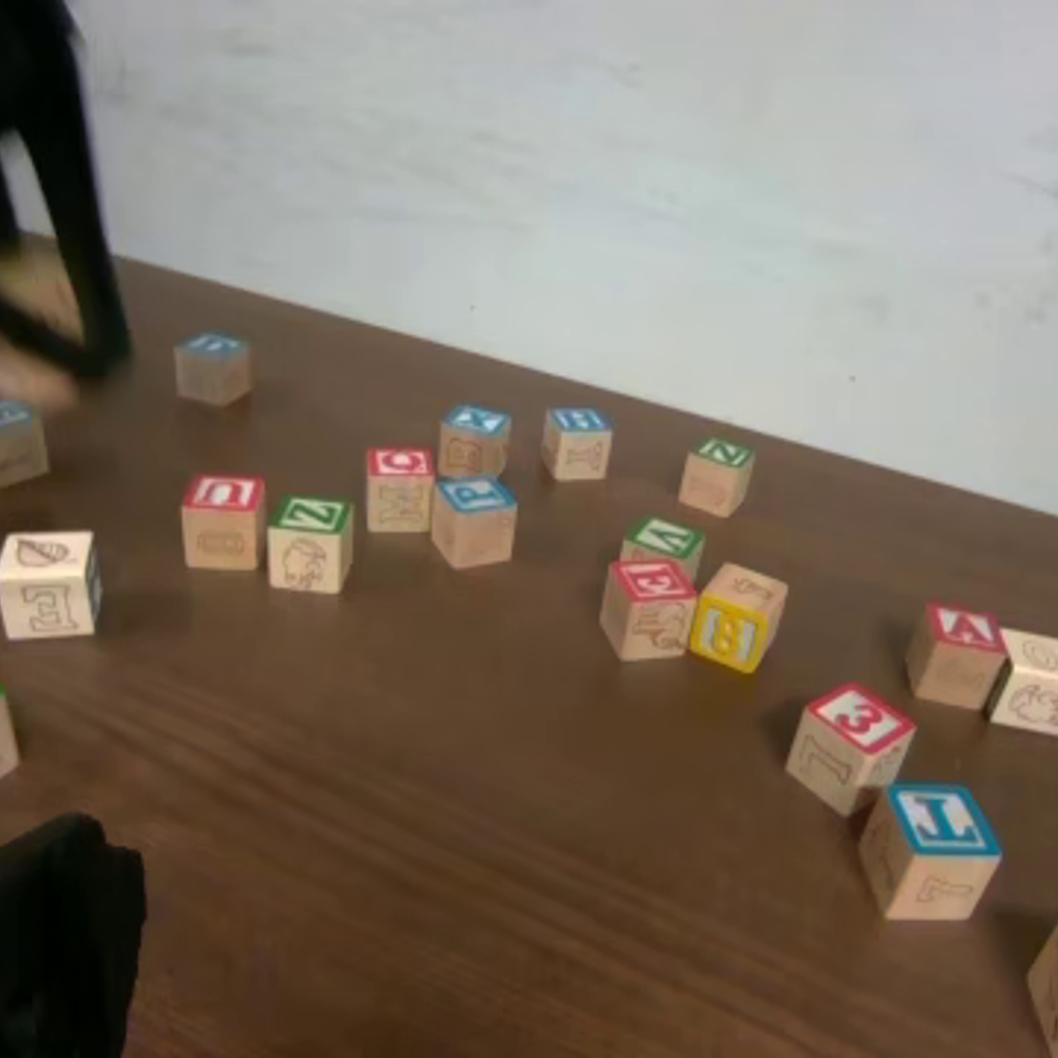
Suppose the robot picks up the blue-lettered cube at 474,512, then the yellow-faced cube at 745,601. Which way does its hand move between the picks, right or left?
right

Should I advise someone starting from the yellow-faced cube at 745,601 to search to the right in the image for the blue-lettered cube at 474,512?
no

